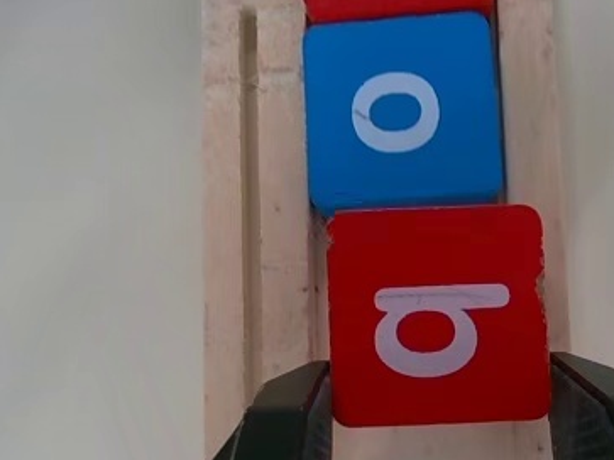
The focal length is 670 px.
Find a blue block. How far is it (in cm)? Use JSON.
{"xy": [403, 92], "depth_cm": 10.7}
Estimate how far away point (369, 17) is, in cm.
11.0
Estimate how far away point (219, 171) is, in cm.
12.0
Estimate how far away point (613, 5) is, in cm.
13.1
